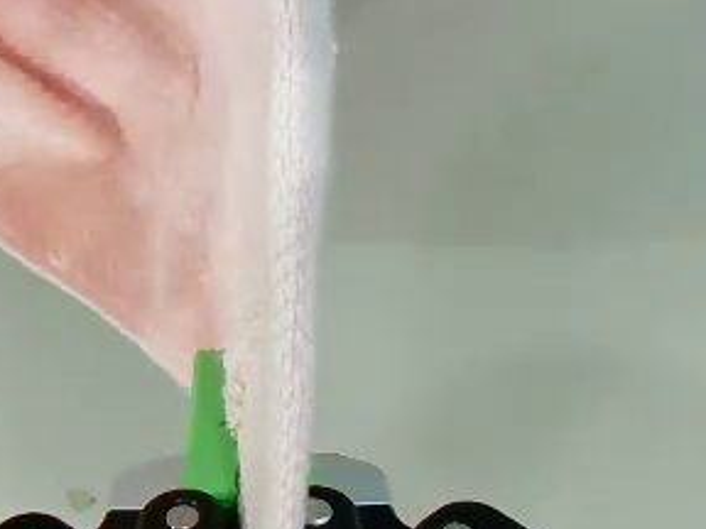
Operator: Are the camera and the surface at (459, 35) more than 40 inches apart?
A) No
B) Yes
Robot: A)
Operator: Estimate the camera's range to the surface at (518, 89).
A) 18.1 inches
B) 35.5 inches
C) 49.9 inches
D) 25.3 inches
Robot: A)
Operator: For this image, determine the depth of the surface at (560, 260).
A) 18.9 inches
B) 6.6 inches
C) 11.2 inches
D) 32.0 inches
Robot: A)
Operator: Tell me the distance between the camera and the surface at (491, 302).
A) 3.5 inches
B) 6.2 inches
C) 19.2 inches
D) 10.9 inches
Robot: C)
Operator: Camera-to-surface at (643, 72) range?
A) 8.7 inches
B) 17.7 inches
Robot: B)
